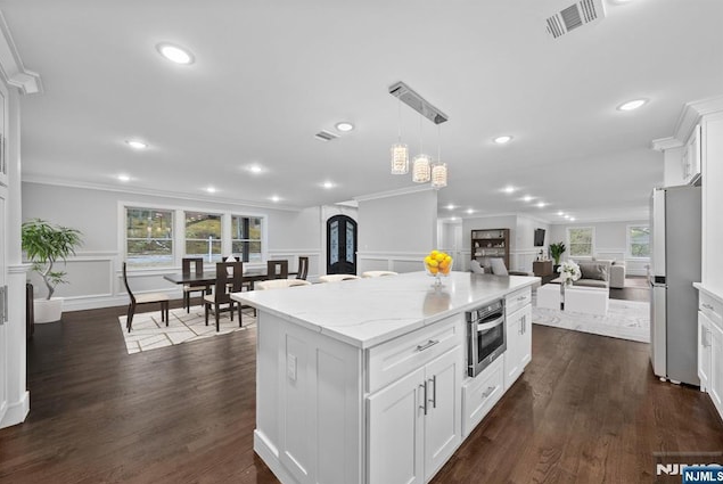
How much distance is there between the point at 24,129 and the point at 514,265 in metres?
12.3

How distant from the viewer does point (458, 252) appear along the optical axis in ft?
43.6

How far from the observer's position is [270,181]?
18.0 ft

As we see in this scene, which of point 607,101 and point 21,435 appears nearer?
point 21,435

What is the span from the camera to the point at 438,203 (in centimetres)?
837

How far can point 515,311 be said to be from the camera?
2.54 metres

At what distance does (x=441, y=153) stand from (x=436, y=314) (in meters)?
2.90

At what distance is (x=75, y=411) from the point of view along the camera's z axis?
218cm

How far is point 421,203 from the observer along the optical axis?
20.3ft

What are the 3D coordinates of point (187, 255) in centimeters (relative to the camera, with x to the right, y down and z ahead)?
(-404, 32, 679)

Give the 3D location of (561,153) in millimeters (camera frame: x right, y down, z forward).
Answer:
(2577, -1141, 3779)

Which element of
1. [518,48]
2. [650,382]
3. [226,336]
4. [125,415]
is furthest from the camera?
[226,336]

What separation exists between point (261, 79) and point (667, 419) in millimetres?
3833

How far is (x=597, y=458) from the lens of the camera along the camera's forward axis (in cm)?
175

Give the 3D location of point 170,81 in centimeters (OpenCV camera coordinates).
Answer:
(-138, -116, 212)

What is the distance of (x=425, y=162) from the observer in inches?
102

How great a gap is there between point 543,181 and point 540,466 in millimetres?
5324

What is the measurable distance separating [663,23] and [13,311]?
4.33m

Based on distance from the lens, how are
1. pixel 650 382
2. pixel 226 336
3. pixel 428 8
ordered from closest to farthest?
pixel 428 8 → pixel 650 382 → pixel 226 336

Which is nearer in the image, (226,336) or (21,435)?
(21,435)

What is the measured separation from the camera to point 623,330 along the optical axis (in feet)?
13.9

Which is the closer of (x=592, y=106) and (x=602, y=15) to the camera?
(x=602, y=15)

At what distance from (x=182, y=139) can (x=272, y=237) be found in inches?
201
